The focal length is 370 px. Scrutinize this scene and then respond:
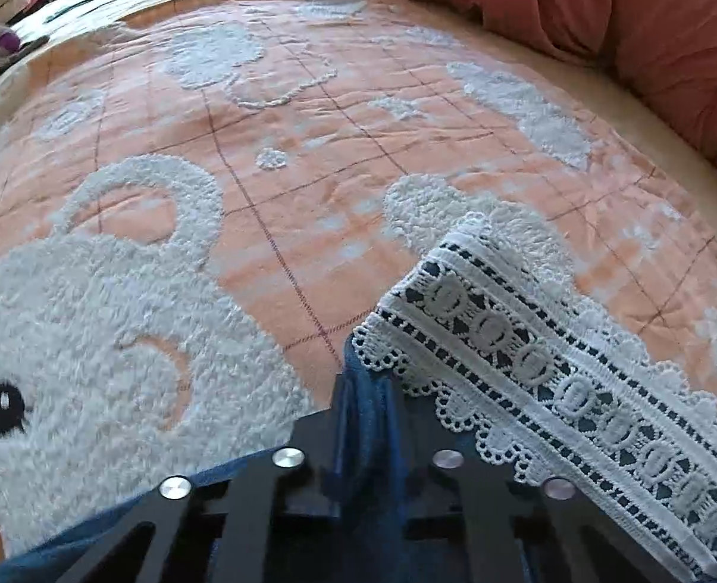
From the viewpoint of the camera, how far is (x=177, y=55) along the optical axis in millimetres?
251

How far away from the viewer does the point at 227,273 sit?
14.6cm

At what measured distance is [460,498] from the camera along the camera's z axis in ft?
0.21

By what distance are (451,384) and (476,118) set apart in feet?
0.63

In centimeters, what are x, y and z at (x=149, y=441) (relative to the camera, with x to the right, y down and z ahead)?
(-7.2, 5.1, 10.3)

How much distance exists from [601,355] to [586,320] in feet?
0.05

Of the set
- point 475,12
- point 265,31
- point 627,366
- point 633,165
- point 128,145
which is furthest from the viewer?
point 475,12

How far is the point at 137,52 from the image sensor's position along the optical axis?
25.7 cm

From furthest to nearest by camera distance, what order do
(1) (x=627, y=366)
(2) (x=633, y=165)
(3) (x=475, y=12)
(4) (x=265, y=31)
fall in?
(3) (x=475, y=12) > (4) (x=265, y=31) > (2) (x=633, y=165) > (1) (x=627, y=366)

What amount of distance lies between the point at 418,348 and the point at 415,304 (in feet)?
0.05

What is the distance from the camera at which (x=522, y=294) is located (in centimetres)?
11.9

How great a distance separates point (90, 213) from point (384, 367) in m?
0.17

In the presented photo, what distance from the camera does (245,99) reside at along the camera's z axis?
0.707ft

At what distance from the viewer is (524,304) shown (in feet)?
0.39

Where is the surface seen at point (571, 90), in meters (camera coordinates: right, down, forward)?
(0.224, -0.215, 0.297)

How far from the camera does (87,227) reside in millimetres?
148

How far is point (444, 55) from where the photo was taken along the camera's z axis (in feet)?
0.94

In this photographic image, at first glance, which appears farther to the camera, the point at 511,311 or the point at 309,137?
the point at 309,137

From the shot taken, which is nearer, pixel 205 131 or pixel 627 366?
pixel 627 366

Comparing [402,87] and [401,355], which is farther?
[402,87]

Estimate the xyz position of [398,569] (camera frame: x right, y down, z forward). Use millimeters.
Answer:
(12, 87, 90)

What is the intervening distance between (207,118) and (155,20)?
0.934 ft

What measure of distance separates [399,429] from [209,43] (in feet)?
1.17
